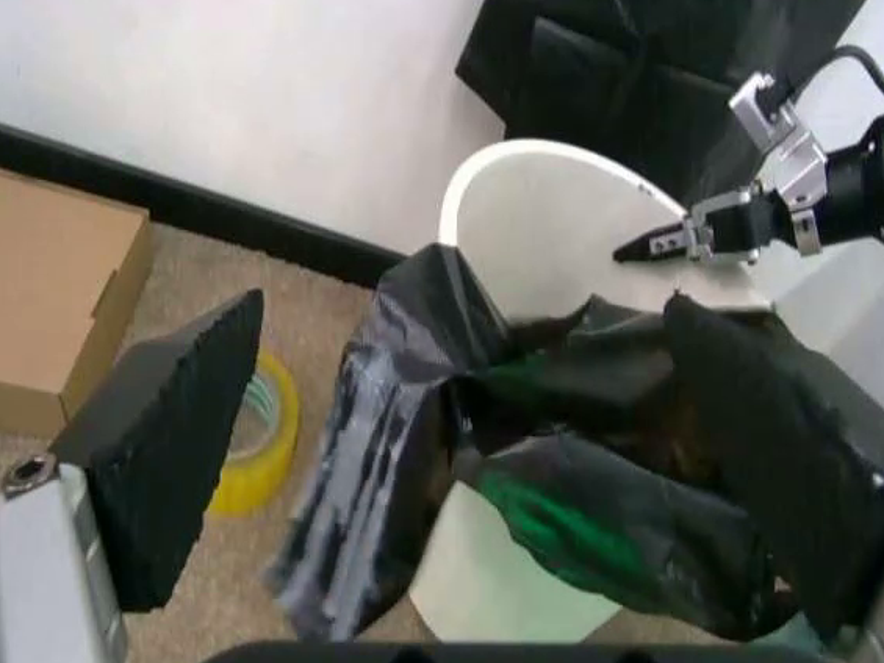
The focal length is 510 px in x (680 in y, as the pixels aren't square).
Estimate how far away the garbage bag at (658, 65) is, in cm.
45.7
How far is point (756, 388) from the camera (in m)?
0.090
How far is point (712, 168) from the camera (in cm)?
47.8
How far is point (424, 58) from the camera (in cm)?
46.8
